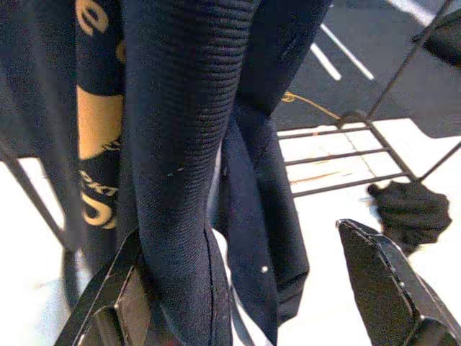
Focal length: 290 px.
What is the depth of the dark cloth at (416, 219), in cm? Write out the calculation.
Real size ≈ 19.3 cm
Opposite edges: (403, 183), (425, 243)
Apparent size = √((425 − 403)² + (243 − 183)²) = 64 px
Depth = focal length × real size ÷ apparent size = 290 × 19.3 ÷ 64 = 87.5 cm
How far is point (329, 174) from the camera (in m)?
0.983
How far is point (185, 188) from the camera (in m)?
0.072
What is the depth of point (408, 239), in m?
0.879
